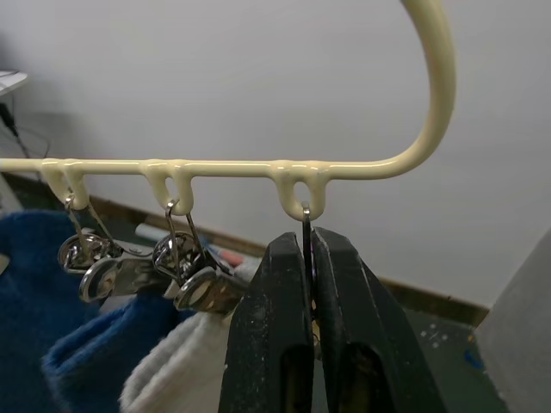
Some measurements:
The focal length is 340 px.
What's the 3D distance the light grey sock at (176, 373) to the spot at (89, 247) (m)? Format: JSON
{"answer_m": 0.062}
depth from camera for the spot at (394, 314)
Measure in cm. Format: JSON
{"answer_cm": 6.6}
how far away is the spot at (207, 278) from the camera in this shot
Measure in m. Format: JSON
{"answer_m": 0.108}
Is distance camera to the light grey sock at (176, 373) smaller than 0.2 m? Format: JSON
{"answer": true}
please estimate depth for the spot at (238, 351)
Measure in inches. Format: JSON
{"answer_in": 2.4}
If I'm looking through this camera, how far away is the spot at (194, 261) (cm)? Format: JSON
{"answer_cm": 11.4}
